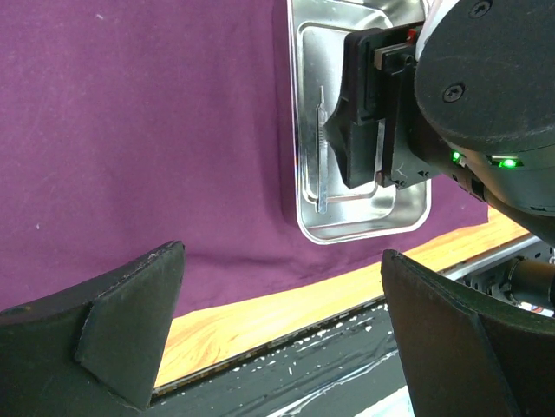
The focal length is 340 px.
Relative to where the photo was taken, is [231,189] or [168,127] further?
[231,189]

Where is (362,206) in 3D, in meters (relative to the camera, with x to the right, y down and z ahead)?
(0.086, -0.006, 0.368)

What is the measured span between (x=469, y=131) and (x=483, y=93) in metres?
0.010

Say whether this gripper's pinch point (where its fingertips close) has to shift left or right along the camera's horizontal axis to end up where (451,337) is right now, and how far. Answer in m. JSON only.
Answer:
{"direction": "right", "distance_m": 0.044}

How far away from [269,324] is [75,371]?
0.901 feet

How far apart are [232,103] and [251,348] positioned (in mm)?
231

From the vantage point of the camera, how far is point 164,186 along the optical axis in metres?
0.279

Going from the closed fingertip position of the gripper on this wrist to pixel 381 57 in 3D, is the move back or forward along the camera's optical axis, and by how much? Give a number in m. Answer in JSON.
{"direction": "forward", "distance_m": 0.026}

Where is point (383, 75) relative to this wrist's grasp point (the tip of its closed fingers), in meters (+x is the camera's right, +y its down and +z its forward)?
(0.057, -0.094, 0.038)

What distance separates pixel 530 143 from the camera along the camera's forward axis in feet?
0.271

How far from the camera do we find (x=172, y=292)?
0.136 m

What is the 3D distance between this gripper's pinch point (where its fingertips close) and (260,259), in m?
0.170

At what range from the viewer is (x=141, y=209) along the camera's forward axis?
27.2 cm

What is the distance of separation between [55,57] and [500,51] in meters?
0.276

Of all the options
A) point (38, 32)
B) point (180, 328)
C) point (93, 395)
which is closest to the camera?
point (93, 395)

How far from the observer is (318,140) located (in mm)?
338

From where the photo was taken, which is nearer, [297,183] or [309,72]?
[297,183]

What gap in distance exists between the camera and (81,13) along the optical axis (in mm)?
243

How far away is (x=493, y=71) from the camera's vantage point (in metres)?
0.087

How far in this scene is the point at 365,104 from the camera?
0.649 feet

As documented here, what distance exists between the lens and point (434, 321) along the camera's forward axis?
0.314ft

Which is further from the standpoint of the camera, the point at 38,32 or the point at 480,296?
the point at 38,32

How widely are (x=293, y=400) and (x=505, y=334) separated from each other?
13.32 inches

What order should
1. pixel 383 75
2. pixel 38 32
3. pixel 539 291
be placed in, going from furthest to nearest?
1. pixel 539 291
2. pixel 38 32
3. pixel 383 75

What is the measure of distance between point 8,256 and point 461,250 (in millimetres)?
483

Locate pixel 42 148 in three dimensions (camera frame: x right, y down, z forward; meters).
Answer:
(-0.173, -0.045, 0.241)

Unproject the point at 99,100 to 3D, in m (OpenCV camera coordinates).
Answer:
(-0.139, -0.084, 0.253)
